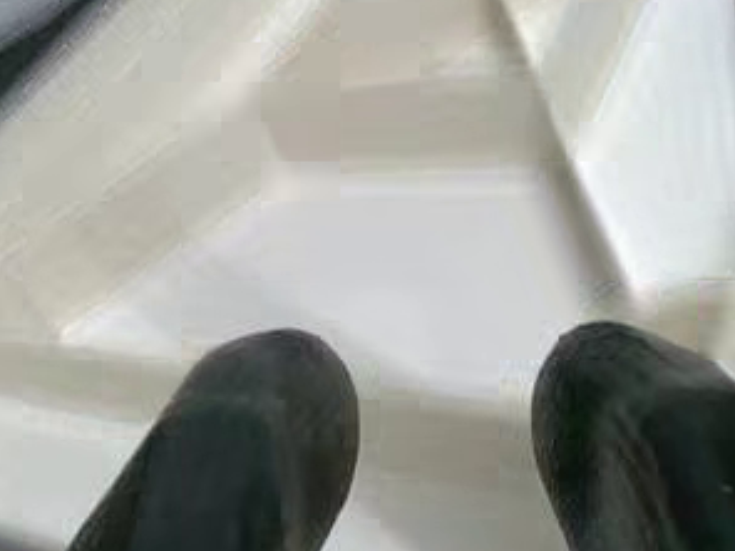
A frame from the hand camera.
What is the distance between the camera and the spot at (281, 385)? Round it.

Roughly 8 cm from the viewpoint.

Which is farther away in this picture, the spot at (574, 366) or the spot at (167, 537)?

I'd go with the spot at (574, 366).

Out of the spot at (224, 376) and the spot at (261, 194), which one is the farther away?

the spot at (261, 194)

